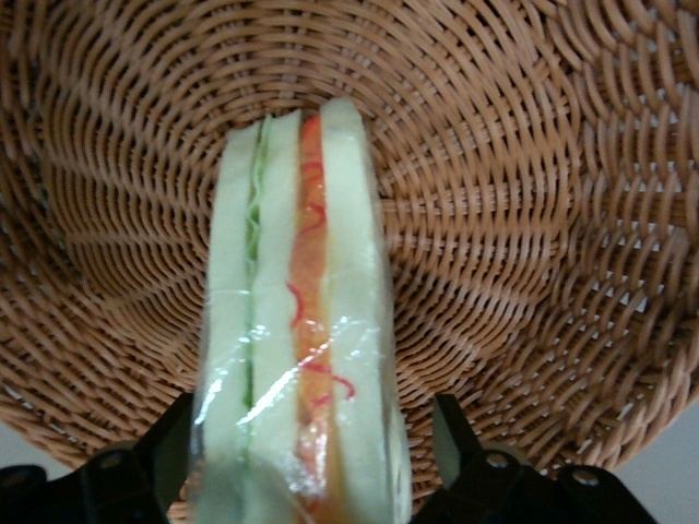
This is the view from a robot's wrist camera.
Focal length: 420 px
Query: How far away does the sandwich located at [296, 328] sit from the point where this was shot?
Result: 11.3 cm.
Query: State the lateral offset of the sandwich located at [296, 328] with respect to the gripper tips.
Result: Left 0.3 cm.
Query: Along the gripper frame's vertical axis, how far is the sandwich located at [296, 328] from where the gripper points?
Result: Up 4.4 cm.
